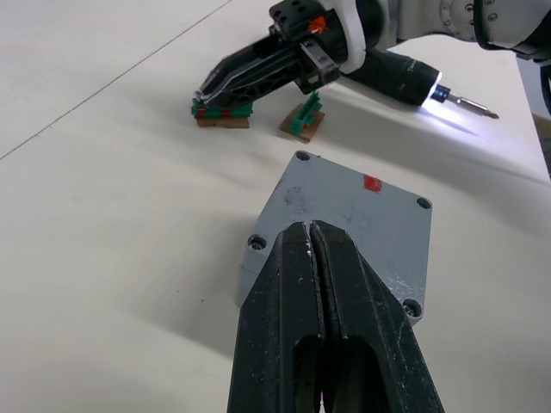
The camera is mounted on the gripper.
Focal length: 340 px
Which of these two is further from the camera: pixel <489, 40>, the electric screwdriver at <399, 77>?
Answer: The electric screwdriver at <399, 77> is deeper.
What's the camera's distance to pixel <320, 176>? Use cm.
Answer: Looks like 16.5 cm.
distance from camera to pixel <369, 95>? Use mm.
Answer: That's 323 mm.
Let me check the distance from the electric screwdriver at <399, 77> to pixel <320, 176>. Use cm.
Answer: About 19.6 cm, straight-line.
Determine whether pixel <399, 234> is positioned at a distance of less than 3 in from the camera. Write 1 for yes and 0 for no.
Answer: 0
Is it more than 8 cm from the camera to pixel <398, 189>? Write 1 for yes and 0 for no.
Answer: 1
